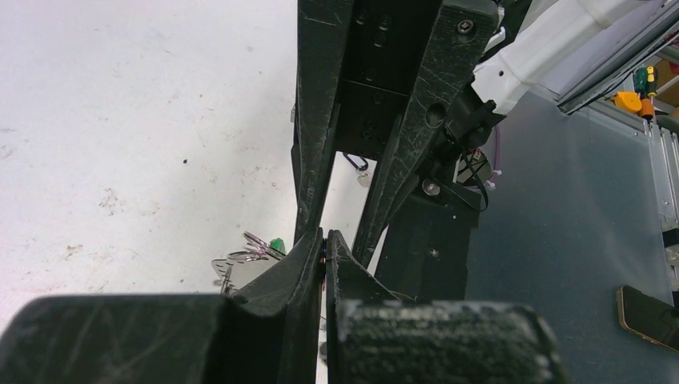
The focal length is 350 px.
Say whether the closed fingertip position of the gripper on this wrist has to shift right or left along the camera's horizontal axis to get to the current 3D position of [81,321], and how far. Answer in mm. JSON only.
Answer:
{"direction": "left", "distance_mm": 19}

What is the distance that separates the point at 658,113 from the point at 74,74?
1.205 metres

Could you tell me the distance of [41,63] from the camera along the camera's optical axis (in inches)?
19.27

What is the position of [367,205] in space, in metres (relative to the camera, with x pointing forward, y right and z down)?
(0.156, 0.014, 0.004)

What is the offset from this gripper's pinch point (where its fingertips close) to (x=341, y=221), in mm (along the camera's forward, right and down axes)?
(347, 11, 18)

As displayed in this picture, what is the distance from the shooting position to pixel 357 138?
19.3 centimetres

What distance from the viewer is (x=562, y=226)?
1.942 ft

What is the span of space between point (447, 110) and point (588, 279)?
576 mm

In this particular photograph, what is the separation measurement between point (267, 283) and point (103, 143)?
487 mm

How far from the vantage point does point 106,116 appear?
478mm

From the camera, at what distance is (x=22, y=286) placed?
372 millimetres

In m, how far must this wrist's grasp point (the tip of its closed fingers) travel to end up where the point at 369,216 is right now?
0.021

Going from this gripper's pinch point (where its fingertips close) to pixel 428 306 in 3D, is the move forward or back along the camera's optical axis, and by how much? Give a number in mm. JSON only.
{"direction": "back", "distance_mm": 116}

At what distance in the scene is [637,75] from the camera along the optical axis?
901 mm

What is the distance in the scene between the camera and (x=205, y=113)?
0.518 meters

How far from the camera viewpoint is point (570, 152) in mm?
679

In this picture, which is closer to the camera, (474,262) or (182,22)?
(474,262)

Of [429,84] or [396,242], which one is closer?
[429,84]

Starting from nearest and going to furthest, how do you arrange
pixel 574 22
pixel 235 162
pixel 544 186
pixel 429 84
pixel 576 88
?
pixel 429 84, pixel 574 22, pixel 235 162, pixel 544 186, pixel 576 88

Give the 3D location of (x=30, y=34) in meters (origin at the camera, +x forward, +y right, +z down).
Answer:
(0.505, -0.452, -0.238)

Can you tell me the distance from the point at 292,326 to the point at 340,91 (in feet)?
0.370

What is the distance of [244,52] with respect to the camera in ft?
1.929

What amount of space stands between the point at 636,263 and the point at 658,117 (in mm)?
448

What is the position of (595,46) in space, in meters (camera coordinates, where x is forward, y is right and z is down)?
(0.642, 0.484, -0.282)

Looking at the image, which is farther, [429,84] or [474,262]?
[474,262]

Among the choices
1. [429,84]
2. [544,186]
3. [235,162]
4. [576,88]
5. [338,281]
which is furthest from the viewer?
[576,88]

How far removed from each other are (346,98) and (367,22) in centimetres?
3.9
